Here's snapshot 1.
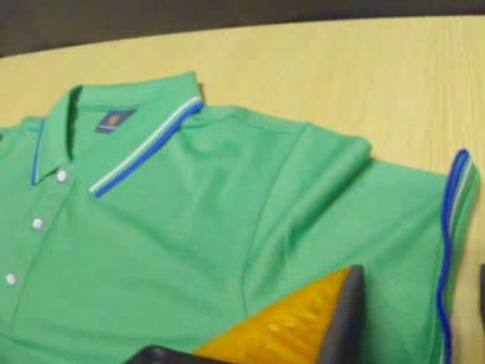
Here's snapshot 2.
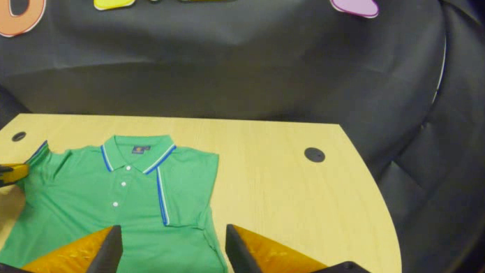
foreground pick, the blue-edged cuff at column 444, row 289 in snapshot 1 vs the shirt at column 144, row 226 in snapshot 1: The blue-edged cuff.
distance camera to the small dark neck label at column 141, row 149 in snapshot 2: 47.6 centimeters.
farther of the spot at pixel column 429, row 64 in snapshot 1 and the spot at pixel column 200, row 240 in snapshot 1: The spot at pixel column 429, row 64 in snapshot 1.
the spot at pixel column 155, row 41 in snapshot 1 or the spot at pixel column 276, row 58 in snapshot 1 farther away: The spot at pixel column 155, row 41 in snapshot 1.
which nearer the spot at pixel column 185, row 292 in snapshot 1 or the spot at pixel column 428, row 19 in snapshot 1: The spot at pixel column 185, row 292 in snapshot 1.
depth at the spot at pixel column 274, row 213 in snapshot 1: 20.3 centimeters.
